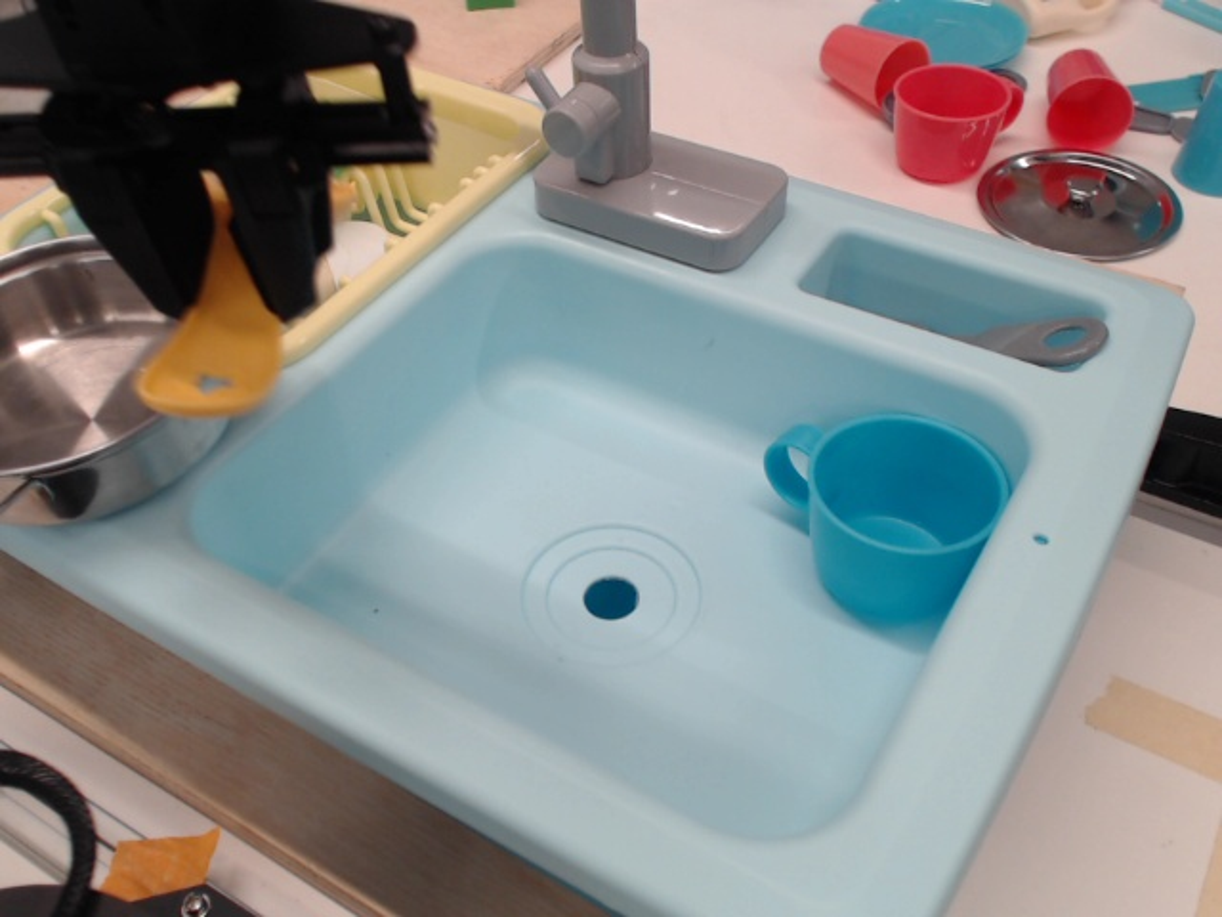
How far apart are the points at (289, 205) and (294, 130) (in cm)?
1.5
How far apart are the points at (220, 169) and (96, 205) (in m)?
0.03
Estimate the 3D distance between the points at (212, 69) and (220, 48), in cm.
0.7
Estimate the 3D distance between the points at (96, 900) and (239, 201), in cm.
16.3
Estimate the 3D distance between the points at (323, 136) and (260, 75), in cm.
1.9
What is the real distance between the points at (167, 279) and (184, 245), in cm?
1.2
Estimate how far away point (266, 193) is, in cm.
23.8
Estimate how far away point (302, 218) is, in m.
0.24
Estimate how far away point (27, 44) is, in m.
0.23
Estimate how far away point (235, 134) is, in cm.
23.7
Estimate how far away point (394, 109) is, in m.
0.23
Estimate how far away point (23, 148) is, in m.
0.24
